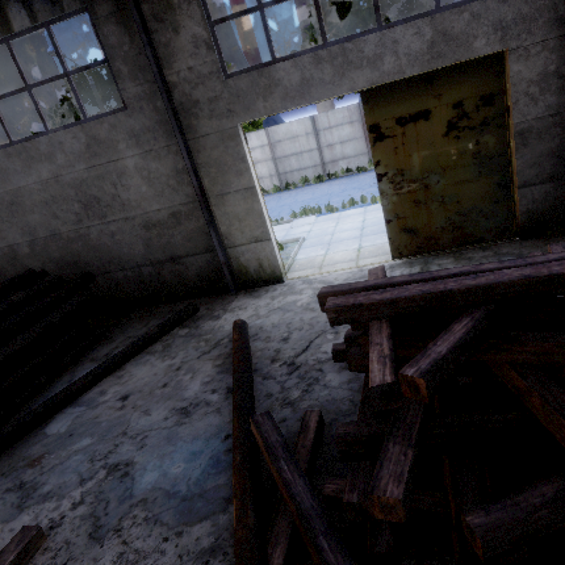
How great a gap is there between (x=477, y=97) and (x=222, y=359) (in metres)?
7.28

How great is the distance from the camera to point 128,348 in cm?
892

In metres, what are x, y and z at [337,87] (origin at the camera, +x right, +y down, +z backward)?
(1.15, -4.03, -8.66)

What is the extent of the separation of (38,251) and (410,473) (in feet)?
39.3

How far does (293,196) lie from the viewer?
23.2 m

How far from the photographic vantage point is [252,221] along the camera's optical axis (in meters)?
10.3

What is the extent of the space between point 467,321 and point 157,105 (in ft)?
28.2

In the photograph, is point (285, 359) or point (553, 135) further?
point (553, 135)

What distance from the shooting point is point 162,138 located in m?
9.94

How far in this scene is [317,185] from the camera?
2437cm

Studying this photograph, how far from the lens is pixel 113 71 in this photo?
9579 millimetres

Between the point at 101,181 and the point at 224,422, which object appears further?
the point at 101,181

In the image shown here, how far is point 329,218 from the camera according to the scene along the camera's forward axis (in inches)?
639

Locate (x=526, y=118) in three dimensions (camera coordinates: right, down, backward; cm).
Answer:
(489, -327, -809)

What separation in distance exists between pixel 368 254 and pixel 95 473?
8.01m

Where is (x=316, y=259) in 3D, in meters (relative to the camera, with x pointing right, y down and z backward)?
(1.01, -0.67, -12.11)

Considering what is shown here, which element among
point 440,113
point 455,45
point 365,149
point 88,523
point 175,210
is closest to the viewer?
point 88,523

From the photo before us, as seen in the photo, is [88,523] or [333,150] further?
[333,150]

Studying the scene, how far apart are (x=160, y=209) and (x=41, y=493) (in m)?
6.68

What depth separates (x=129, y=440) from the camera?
21.0 feet

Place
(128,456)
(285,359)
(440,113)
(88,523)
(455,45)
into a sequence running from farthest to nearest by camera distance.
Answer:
(440,113) → (455,45) → (285,359) → (128,456) → (88,523)

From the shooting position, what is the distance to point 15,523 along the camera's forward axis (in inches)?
217

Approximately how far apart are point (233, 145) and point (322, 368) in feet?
18.5
